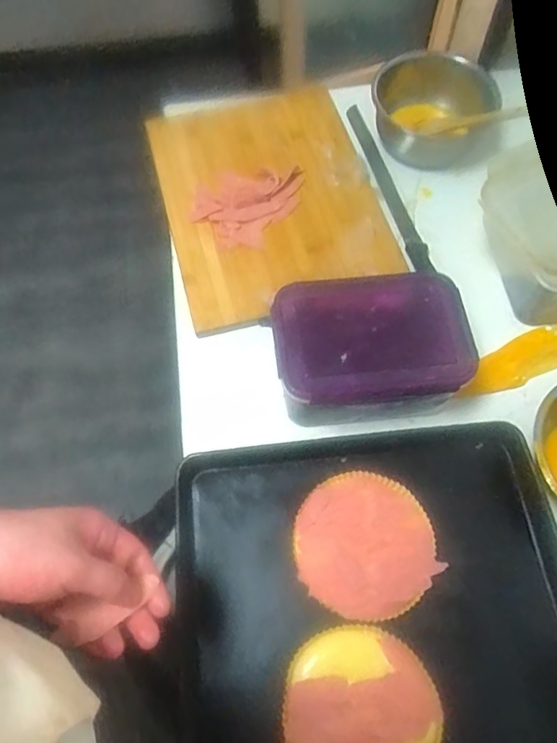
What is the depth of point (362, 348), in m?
0.593
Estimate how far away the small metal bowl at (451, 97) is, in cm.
83.1
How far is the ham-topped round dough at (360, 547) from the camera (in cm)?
59.2
